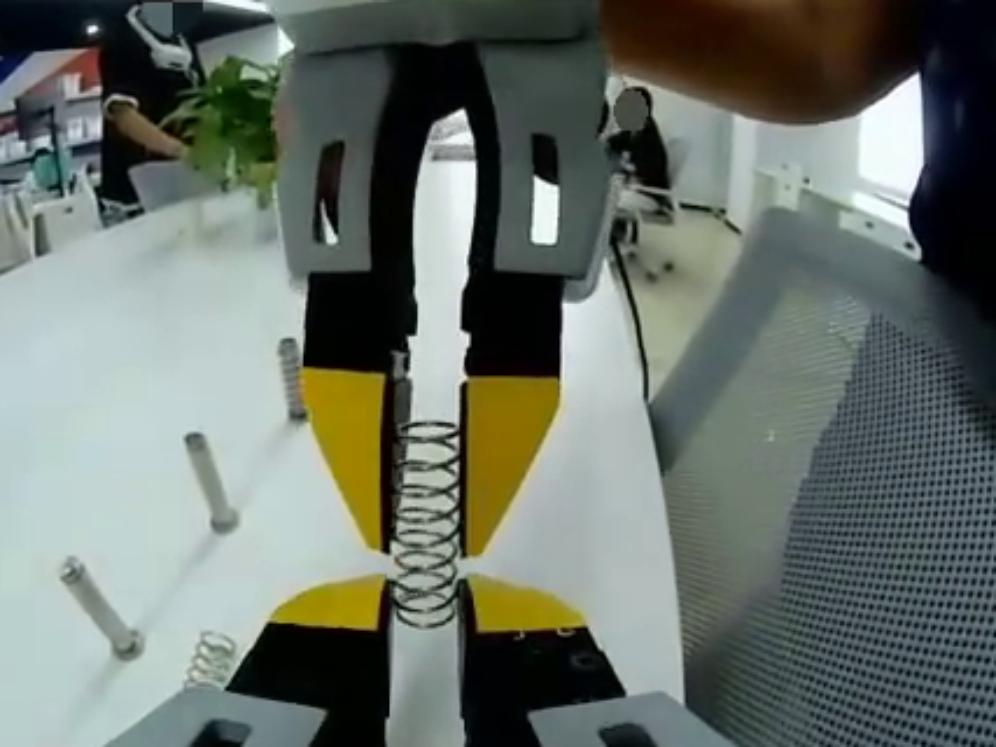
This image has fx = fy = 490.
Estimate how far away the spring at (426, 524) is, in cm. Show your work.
Actual span: about 1.6 cm
Edges: (395, 524), (458, 526)
Span in the image = sqrt((458 - 395)^2 + (526 - 524)^2) = 63 px
Depth = focal length * actual span / span in the image = 490 * 1.6 / 63 = 12.4 cm
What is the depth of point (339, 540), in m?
0.231
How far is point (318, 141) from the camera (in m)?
0.114
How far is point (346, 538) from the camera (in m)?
0.232
